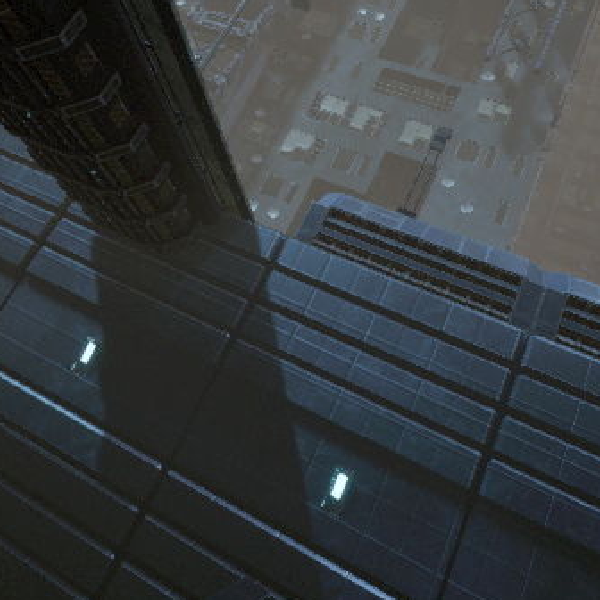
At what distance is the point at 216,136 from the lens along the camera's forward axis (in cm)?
1131

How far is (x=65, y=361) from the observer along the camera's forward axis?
14.0 meters

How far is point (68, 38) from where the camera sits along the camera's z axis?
24.5ft

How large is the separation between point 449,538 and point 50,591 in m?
8.09

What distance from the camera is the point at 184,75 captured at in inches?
379

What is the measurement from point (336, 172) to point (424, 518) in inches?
862

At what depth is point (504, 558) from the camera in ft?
39.2

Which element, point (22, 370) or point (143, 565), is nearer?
point (143, 565)

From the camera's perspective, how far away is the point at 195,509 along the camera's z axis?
1251 cm

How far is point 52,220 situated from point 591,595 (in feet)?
48.2

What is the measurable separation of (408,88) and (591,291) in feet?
76.1

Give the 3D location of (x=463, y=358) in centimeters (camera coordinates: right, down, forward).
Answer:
(354, 118, 1296)

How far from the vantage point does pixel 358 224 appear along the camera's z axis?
14.9 meters

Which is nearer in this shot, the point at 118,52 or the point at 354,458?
the point at 118,52

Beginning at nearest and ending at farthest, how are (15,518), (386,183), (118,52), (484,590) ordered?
(118,52)
(484,590)
(15,518)
(386,183)

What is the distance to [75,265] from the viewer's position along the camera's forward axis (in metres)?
14.6

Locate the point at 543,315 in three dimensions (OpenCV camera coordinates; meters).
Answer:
(5.55, 0.25, 13.52)

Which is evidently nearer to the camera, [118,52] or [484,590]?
[118,52]

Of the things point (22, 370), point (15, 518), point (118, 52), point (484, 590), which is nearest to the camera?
point (118, 52)

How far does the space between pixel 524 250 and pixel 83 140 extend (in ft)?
169

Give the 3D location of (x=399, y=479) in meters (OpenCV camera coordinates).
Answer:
(2.01, 3.61, 12.54)

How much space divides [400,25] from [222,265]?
28.6 metres

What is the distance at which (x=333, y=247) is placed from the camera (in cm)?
1457
